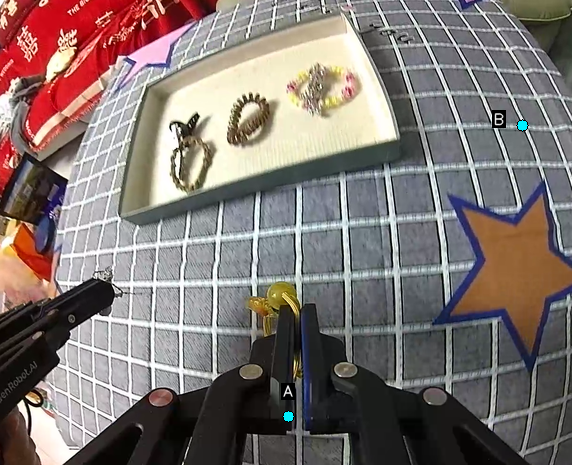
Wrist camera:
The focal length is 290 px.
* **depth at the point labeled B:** 203mm
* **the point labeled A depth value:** 65mm
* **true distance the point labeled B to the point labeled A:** 313mm
